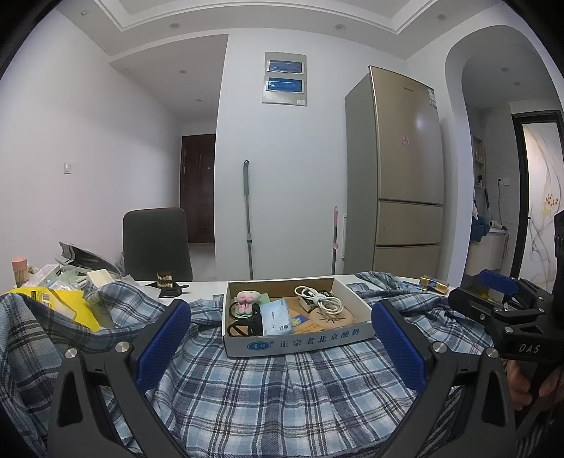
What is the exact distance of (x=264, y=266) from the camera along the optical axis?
1.555 metres

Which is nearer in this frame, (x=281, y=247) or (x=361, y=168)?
(x=361, y=168)

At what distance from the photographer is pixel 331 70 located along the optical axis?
1.319 metres

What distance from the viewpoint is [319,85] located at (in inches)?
52.87

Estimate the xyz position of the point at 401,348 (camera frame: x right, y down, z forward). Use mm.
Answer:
(49, 45, 70)

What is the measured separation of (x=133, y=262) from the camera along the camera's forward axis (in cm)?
93.5

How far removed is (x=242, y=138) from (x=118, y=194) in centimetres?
160.6

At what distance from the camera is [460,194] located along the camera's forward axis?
1.159 metres

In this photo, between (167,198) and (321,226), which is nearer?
(321,226)

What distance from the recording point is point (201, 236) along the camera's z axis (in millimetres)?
4008

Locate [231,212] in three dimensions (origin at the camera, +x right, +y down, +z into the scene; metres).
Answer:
(-0.350, -0.176, 1.465)

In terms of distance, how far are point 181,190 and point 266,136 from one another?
10.085ft

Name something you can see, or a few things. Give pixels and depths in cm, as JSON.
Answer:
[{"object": "limp shirt", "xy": [282, 395], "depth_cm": 20.1}]

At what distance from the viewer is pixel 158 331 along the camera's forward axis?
7.2cm

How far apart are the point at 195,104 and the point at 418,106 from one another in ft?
10.436

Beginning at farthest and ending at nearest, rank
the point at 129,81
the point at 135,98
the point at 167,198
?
the point at 167,198, the point at 135,98, the point at 129,81

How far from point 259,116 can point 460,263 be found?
1.903 metres

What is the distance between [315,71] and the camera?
51.74 inches
